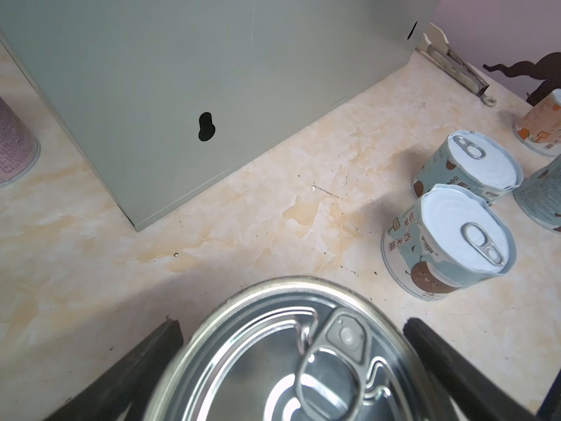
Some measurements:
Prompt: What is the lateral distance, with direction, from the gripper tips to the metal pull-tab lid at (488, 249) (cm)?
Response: Right by 14.7 cm

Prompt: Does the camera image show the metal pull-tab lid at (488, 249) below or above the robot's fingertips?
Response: Above

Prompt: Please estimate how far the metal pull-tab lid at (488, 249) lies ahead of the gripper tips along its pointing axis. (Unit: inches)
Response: ~3.0 in

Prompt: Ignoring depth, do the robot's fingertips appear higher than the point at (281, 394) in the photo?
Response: Yes

